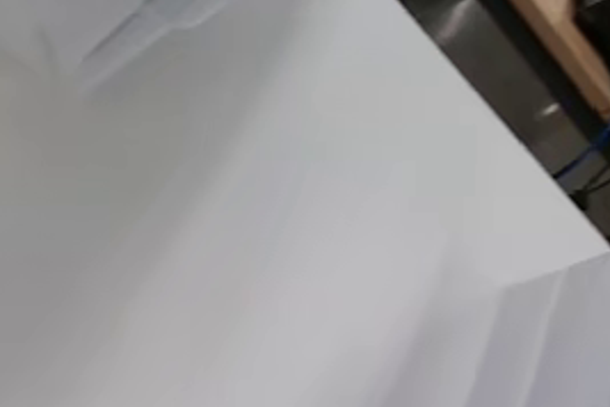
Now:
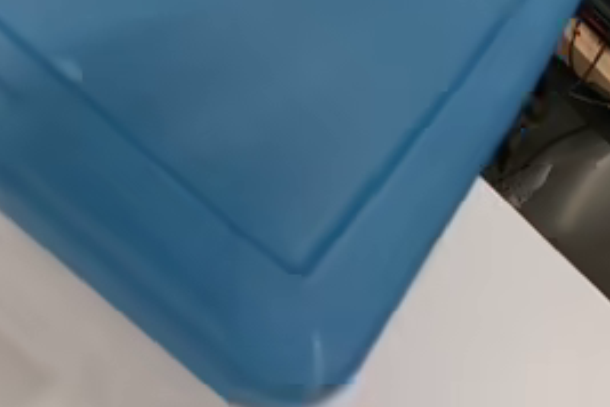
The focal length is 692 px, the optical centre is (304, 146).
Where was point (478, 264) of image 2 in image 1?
[355, 27]
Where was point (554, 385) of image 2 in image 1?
[414, 133]
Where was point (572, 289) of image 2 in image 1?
[432, 62]
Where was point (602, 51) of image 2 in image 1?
out of view
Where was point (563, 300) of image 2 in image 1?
[424, 70]
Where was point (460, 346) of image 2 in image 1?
[338, 90]
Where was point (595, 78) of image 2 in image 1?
out of view
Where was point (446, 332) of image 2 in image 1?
[326, 78]
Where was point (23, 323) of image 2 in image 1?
out of view
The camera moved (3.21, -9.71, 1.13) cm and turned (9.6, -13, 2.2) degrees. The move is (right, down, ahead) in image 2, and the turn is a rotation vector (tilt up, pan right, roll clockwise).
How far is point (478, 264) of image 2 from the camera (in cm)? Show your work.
In image 1: (355, 27)
Lens distortion: small
With the camera's turn undone = (355, 27) rotated by (-9.6, 13, -2.2) degrees = (514, 137)
Disparity in y = 137 - 264 = -127 px
Pixels from centre = 137 - 146 = -9 px
Depth = (focal length * move down - pixels from centre * move ahead) / disparity = (692 * (-9.71) - (-9) * 1.13) / (-127) = (-6719.32 - (-10.17)) / (-127) = -6709.15 / (-127) = 52.8 cm
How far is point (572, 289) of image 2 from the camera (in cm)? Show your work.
In image 1: (432, 62)
Lens distortion: small
With the camera's turn undone = (432, 62) rotated by (-9.6, 13, -2.2) degrees = (602, 169)
Disparity in y = 169 - 289 = -120 px
Pixels from centre = 169 - 146 = 23 px
Depth = (focal length * move down - pixels from centre * move ahead) / disparity = (692 * (-9.71) - 23 * 1.13) / (-120) = (-6719.32 - 25.99) / (-120) = -6745.31 / (-120) = 56.2 cm
